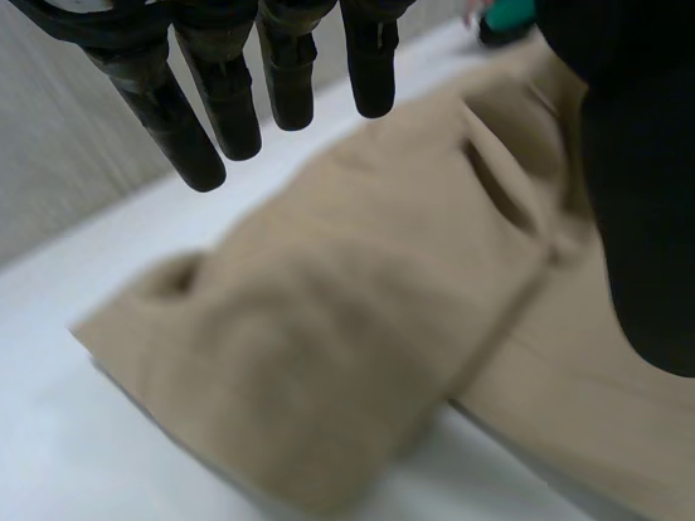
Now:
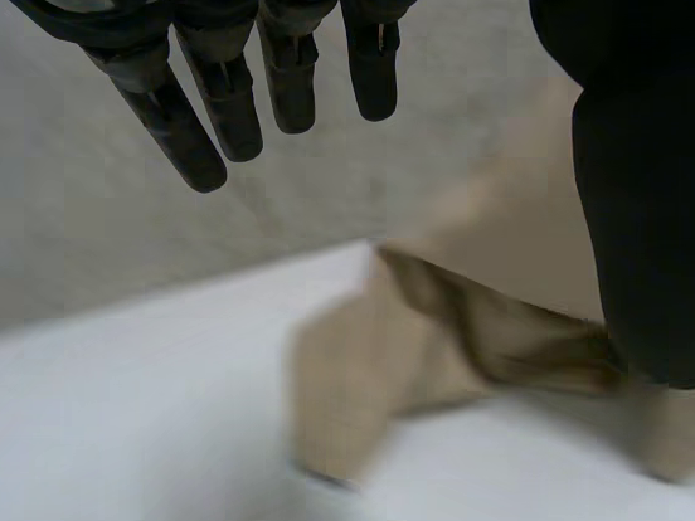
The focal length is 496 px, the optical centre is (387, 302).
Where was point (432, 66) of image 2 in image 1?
out of view
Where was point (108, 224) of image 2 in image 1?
out of view
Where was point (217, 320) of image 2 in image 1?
[92, 225]
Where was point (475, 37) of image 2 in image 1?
out of view
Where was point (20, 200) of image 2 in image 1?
out of view
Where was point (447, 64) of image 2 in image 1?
out of view
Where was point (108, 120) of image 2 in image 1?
out of view
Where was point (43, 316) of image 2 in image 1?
out of view
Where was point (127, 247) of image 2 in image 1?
out of view
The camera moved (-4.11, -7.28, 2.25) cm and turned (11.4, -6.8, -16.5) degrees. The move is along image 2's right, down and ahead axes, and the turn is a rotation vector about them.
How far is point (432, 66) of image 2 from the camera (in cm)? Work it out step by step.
Match in image 1: out of view, so can't triangulate
Estimated depth ≈ 67.9 cm
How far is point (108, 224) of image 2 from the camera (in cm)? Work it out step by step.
Match in image 1: out of view, so can't triangulate
Estimated depth ≈ 56.7 cm
